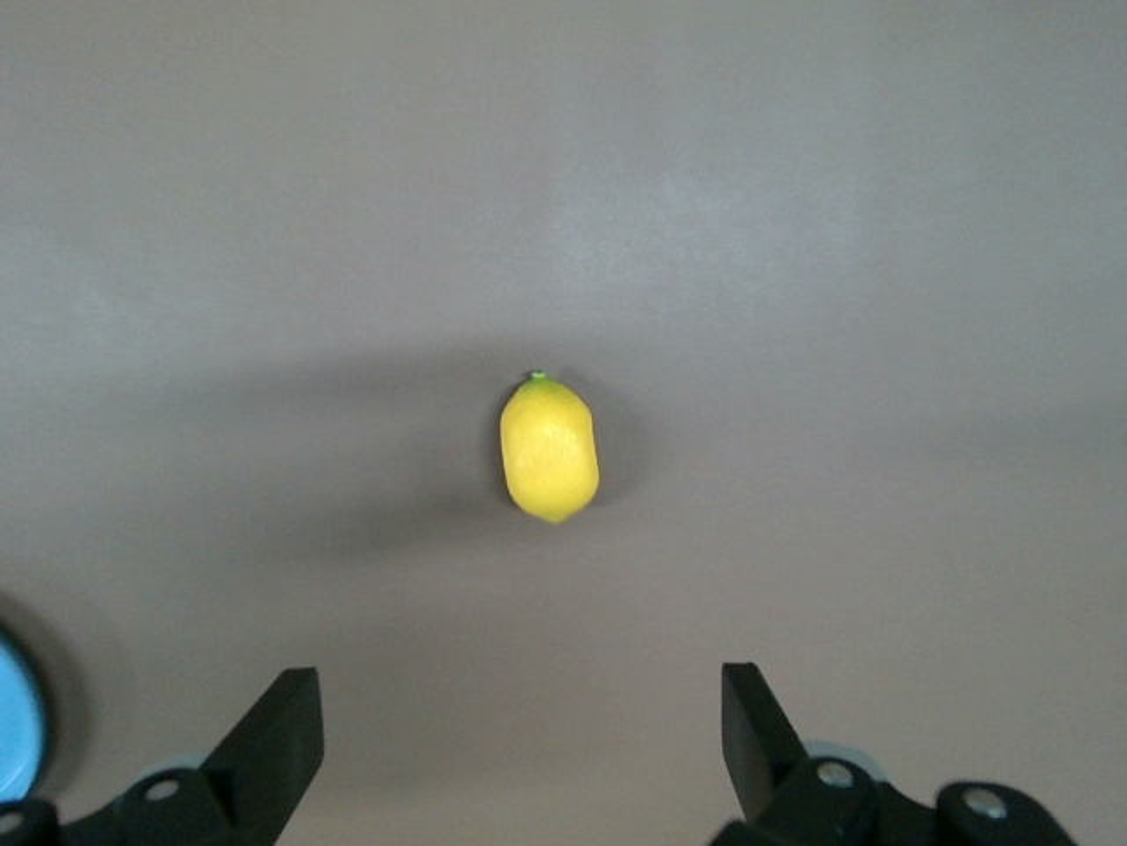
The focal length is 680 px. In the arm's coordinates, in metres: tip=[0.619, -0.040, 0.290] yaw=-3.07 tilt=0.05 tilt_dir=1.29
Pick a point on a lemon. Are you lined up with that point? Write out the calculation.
Lemon: pixel (550, 457)
Where the gripper would land: (553, 459)
Offset right in the image ≈ -0.002 m
Offset up in the image ≈ 0.001 m
Image right, in the arm's axes = (cos(yaw), sin(yaw)) = (cos(-3.07), sin(-3.07)) = (-0.997, -0.072)
Image up, in the arm's axes = (-sin(yaw), cos(yaw)) = (0.072, -0.997)
Move = offset right × image right + offset up × image up = -0.002 × (-0.997, -0.072) + 0.001 × (0.072, -0.997) = (0.002, -0.001) m
Target = tip + move = (0.619, -0.040) + (0.002, -0.001) = (0.621, -0.041) m
Length of the move = √(0.002² + (-0.001)²) = 0.002 m
Lined up (within 0.02 m)? 0.002 < 0.02, so yes
